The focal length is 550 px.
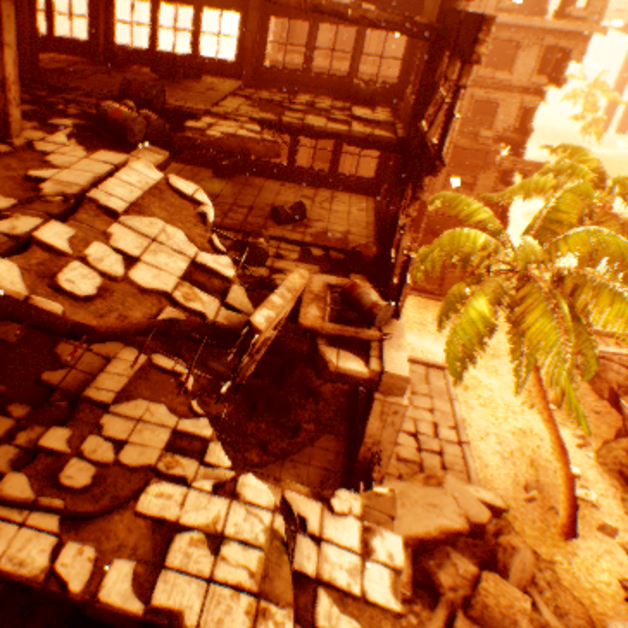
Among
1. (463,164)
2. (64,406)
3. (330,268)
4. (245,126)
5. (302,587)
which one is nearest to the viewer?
(302,587)

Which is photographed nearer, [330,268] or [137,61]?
[330,268]

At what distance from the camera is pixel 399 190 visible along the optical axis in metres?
13.2

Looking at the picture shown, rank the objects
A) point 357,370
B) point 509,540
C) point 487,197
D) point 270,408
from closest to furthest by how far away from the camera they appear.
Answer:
point 357,370 < point 270,408 < point 509,540 < point 487,197

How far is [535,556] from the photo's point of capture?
1961cm

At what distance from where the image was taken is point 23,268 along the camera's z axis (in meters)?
5.23

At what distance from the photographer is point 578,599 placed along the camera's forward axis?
18432 millimetres

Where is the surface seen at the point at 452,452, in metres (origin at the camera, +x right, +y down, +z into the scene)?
(5.04, 5.18, 22.99)

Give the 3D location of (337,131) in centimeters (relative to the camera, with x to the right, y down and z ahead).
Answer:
(47, -428, 1280)

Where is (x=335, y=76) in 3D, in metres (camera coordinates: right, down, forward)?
(0.58, -7.31, 16.65)

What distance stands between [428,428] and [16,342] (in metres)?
18.0

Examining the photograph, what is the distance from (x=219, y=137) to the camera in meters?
10.5

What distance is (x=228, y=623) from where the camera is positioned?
5900mm

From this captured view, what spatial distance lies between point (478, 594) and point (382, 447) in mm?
6885

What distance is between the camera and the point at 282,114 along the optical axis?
1356cm

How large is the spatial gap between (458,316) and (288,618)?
12.5 m

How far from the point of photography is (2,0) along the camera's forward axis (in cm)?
708

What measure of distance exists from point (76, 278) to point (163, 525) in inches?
128

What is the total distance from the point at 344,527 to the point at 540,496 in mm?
16903

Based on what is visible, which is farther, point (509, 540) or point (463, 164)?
point (463, 164)

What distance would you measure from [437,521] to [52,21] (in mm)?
19338

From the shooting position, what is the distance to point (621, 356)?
32.2 metres

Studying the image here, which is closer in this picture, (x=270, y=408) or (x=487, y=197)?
(x=270, y=408)
